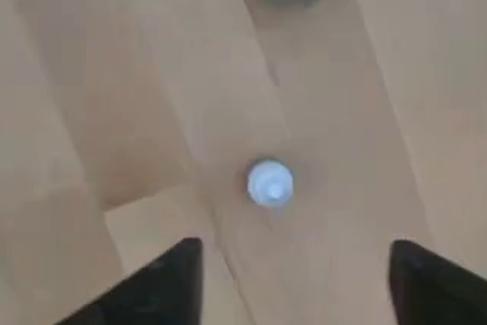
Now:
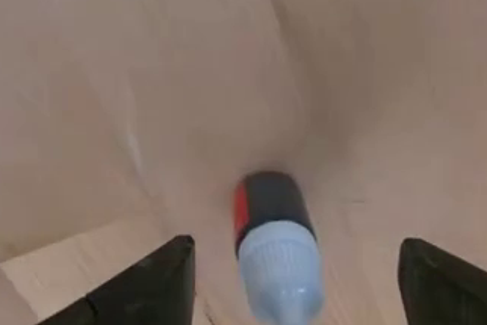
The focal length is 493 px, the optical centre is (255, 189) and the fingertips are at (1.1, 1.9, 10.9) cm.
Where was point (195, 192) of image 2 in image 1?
[220, 163]
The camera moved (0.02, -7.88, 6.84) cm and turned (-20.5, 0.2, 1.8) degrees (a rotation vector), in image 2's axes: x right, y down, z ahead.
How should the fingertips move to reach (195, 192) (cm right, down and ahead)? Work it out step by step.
In image 1: (220, 163)
Lens distortion: small
Corrected for the turn = (220, 163) rotated by (20.5, -0.2, -1.8) degrees = (211, -24)
Shift in y = -24 - 192 = -216 px
Pixels from centre = -24 - 189 = -213 px
Depth = (focal length × move down - pixels from centre × move ahead) / shift = (493 × (-7.88) - (-213) × 6.84) / (-216) = (-3884.84 - (-1456.92)) / (-216) = -2427.92 / (-216) = 11.2 cm
Right of the camera = (x - centre x) × depth / focal length = (195 - 255) × 11.2 / 493 = -1.4 cm
Down from the camera = (y - centre y) × depth / focal length = (192 - 189) × 11.2 / 493 = 0.1 cm
Offset = (right, down, depth) - fingertips = (-1.4, 0.1, 11.2) - (1.1, 1.9, 10.9) = (-2.5, -1.8, 0.3) cm
Between the fingers? maybe
